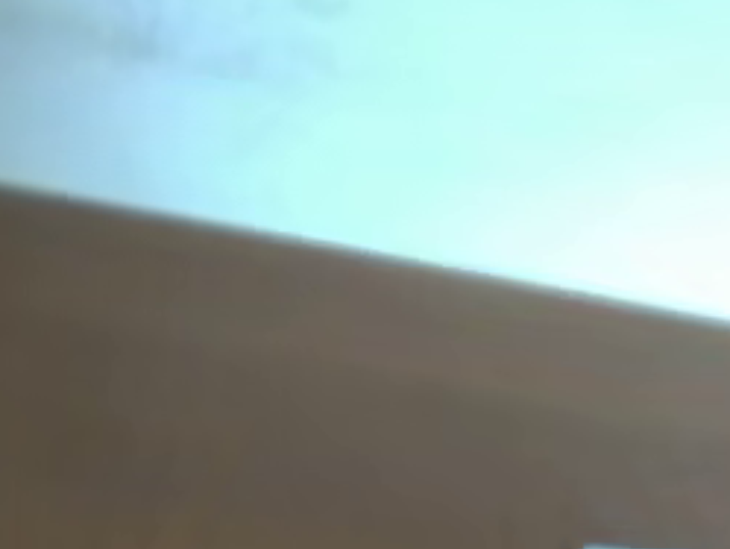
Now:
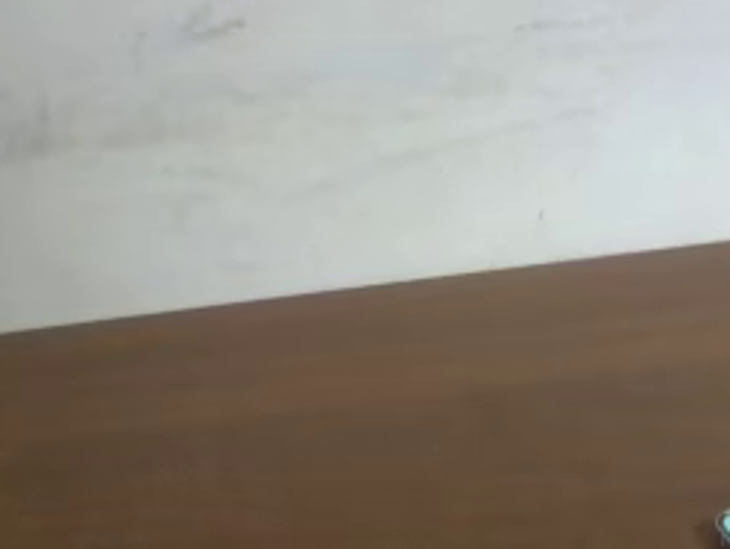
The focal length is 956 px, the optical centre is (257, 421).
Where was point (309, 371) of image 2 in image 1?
[312, 323]
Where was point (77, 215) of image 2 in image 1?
[154, 118]
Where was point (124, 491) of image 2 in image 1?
[143, 388]
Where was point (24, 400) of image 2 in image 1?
[70, 272]
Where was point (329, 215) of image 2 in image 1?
[367, 188]
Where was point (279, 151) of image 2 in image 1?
[344, 122]
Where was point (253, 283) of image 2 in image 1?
[285, 221]
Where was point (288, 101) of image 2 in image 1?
[365, 84]
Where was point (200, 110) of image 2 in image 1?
[289, 66]
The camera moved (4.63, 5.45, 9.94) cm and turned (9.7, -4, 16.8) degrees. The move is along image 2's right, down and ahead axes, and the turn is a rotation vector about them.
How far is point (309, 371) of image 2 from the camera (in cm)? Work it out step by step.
Same point in image 1: (312, 323)
Lens distortion: small
With the camera's turn undone = (312, 323) rotated by (-9.7, 4, -16.8) degrees = (371, 461)
Parallax in y = 461 - 371 = 90 px
Pixels from centre = 461 - 421 = 40 px
Depth = (focal length * move down - pixels from centre * move ahead) / parallax = (956 * 5.45 - 40 * 9.94) / 90 = (5210.2 - 397.6) / 90 = 4812.6 / 90 = 53.5 cm
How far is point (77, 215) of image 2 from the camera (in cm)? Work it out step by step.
Same point in image 1: (154, 118)
Lens distortion: small
With the camera's turn undone = (154, 118) rotated by (-9.7, 4, -16.8) degrees = (166, 319)
Parallax in y = 319 - 215 = 104 px
Pixels from centre = 319 - 421 = -102 px
Depth = (focal length * move down - pixels from centre * move ahead) / parallax = (956 * 5.45 - (-102) * 9.94) / 104 = (5210.2 - (-1013.88)) / 104 = 6224.08 / 104 = 59.8 cm
